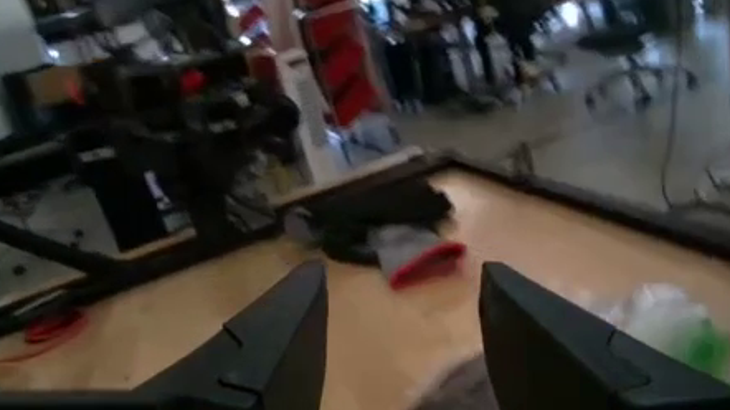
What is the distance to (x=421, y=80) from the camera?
5213mm

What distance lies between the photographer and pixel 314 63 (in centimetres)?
380.7

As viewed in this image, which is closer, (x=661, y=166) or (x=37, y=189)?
(x=37, y=189)

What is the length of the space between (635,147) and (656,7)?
50.11 inches

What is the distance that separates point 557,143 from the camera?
3.312 m

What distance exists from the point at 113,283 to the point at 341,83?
132.12 inches

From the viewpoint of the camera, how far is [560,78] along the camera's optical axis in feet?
15.195

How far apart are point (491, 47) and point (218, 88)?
4431mm

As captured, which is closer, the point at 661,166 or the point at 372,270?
the point at 372,270

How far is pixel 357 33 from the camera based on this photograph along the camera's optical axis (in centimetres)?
392.0

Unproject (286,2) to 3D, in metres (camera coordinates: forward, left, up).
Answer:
(3.649, 0.543, 1.394)

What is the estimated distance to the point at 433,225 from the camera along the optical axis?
2.092 feet

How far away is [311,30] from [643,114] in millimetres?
2246

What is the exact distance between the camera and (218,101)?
610 millimetres

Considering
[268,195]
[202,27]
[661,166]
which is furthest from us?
[661,166]

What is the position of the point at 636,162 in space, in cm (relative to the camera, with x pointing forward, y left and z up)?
(269.2, -134.5, 21.0)

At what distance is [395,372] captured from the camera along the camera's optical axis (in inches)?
15.74

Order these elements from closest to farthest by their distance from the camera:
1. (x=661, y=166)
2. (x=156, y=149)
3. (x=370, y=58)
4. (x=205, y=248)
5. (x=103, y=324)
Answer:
(x=156, y=149) → (x=103, y=324) → (x=205, y=248) → (x=661, y=166) → (x=370, y=58)

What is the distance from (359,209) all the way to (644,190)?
6.892 feet

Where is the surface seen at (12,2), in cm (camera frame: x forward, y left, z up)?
(463.1, 316.8, 181.6)

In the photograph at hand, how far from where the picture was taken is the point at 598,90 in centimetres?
408.7

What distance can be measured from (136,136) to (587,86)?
13.755ft

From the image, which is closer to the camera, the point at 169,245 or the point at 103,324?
the point at 103,324
